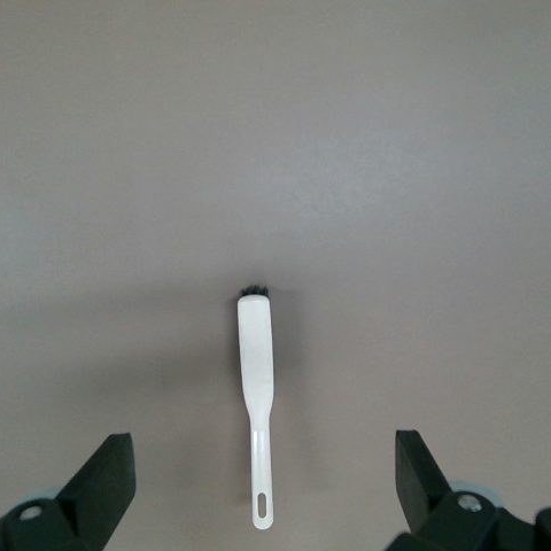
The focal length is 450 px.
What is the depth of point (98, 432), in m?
0.589
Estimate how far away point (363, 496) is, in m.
0.615
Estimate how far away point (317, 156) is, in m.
0.555
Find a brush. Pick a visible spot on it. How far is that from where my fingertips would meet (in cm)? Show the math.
Where the fingertips would meet: pixel (265, 439), depth ~ 16.4 cm
Brush: pixel (254, 307), depth ~ 52.8 cm
Forward = object depth - fingertip depth = 52.8 - 16.4 = 36.4 cm
Right of the fingertips ~ -3.7 cm
Down from the fingertips ~ -2.4 cm
Total distance = sqrt(forward**2 + right**2 + down**2) = sqrt(36.4**2 + (-3.7)**2 + (-2.4)**2) = 36.7 cm
